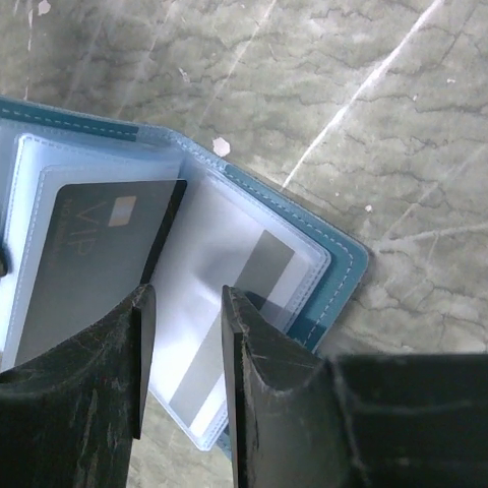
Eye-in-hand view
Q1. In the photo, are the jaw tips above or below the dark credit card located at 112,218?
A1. Below

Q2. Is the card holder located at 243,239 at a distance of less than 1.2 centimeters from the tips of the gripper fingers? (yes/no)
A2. No

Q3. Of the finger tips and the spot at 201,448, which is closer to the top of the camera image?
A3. The finger tips

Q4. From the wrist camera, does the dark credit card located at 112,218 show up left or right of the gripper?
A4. Left

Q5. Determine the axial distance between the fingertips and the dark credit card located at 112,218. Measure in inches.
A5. 0.8 inches

